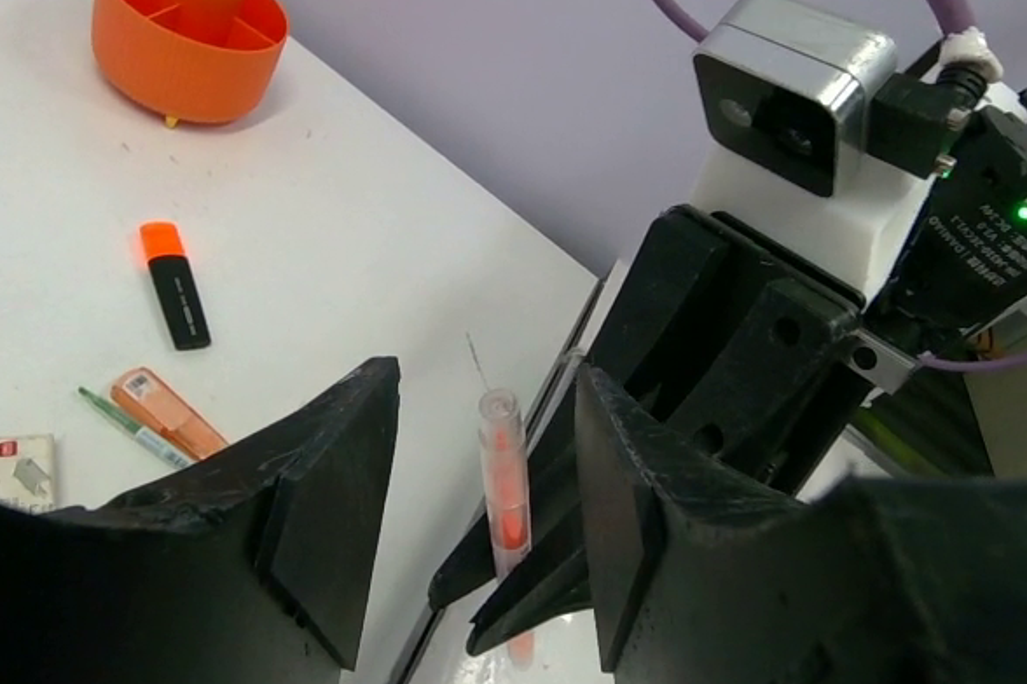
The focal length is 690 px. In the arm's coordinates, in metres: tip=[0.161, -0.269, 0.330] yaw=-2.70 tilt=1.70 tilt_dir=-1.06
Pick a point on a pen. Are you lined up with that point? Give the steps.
Pen: pixel (138, 433)
Spot straight below the gripper: below the image
Error right in the image ~ -0.077 m
Error up in the image ~ 0.150 m
Image right, in the arm's axes = (cos(yaw), sin(yaw)) = (cos(-2.70), sin(-2.70)) = (-0.904, -0.427)
Image up, in the arm's axes = (-sin(yaw), cos(yaw)) = (0.427, -0.904)
Move = error right * image right + error up * image up = -0.077 * (-0.904, -0.427) + 0.150 * (0.427, -0.904) = (0.134, -0.103) m
Target = tip + move = (0.161, -0.269) + (0.134, -0.103) = (0.295, -0.372) m
Length of the move = sqrt(0.134**2 + (-0.103)**2) = 0.169 m
Lined up (within 0.02 m)? 0.169 >= 0.02, so no
